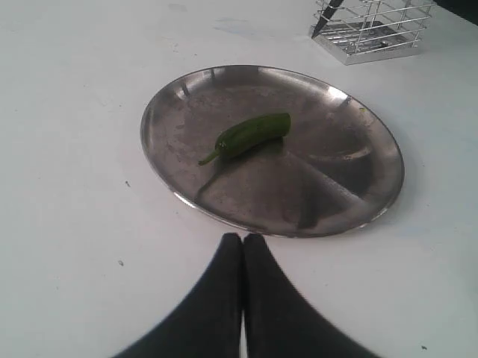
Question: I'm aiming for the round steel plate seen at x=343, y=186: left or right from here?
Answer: right

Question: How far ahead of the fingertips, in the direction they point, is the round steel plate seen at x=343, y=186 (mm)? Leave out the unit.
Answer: 203

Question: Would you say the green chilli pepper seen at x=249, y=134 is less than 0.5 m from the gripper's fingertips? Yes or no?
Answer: Yes.

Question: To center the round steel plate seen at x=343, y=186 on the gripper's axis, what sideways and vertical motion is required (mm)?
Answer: right by 93 and down by 65

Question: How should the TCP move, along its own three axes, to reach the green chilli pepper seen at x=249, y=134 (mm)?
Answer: right by 9, down by 23 and forward by 227

